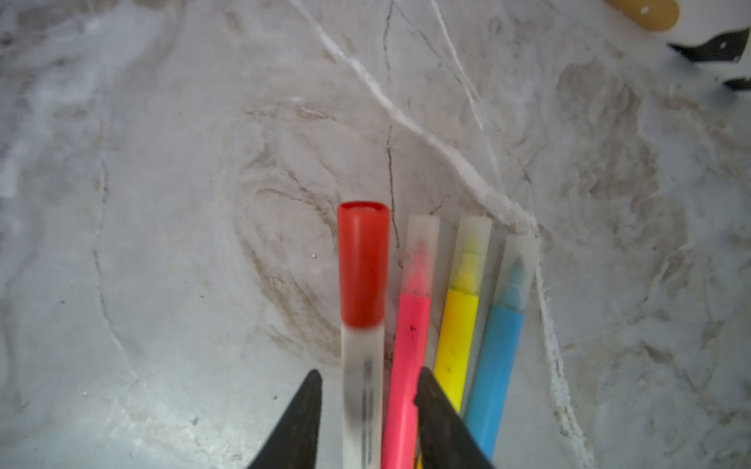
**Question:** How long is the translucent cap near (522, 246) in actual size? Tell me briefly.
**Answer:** Physically, the translucent cap near (522, 246) is about 37mm in length.

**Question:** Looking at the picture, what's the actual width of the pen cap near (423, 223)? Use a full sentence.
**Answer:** From the image, the width of the pen cap near (423, 223) is estimated at 14mm.

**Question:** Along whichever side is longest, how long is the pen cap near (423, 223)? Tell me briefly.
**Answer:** Along its longest axis, the pen cap near (423, 223) measures 38mm.

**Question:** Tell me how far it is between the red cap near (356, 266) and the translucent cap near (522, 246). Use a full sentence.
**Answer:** The translucent cap near (522, 246) lies at a distance from the red cap near (356, 266) of about 95mm.

